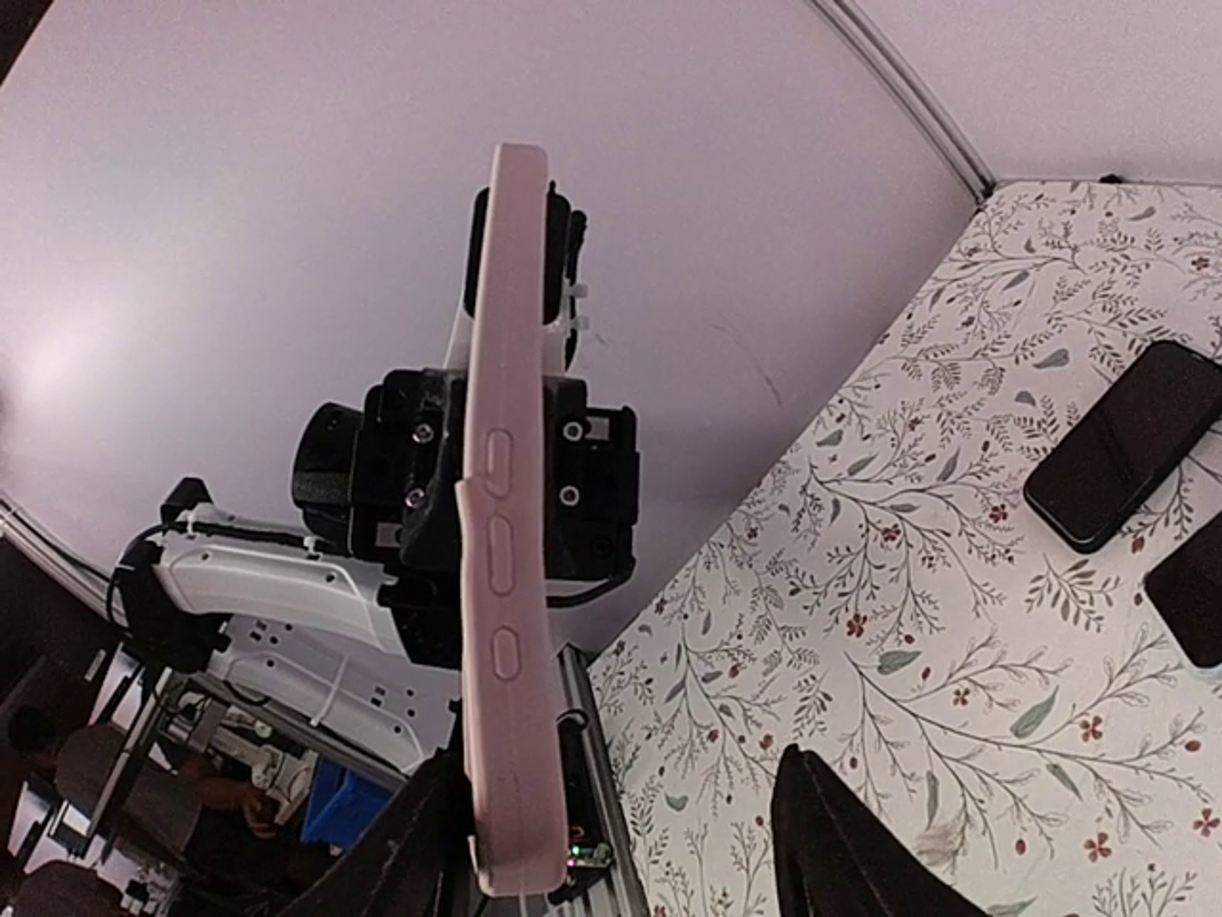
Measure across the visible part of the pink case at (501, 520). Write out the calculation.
Real size ≈ 1.2 cm
Opposite edges: (463, 521), (544, 519)
Size in pixels = √((544 - 463)² + (521 - 519)²) = 81 px
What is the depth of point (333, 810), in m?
0.71
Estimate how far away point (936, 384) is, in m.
0.50
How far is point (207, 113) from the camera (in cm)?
48.4
